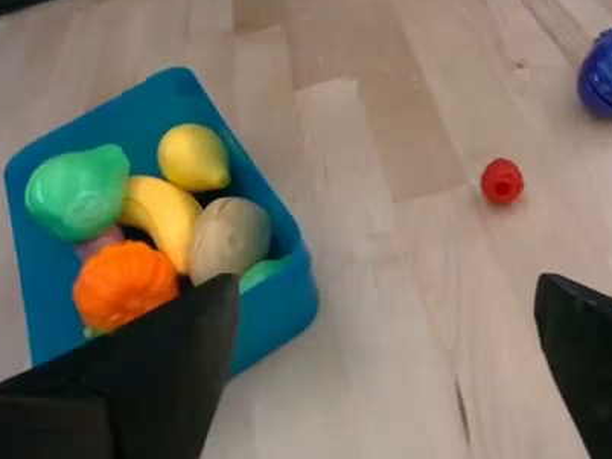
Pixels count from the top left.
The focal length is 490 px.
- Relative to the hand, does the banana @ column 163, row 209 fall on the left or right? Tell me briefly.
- Left!
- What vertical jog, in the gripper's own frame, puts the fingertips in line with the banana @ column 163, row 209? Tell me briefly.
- Move 3.8 cm down.
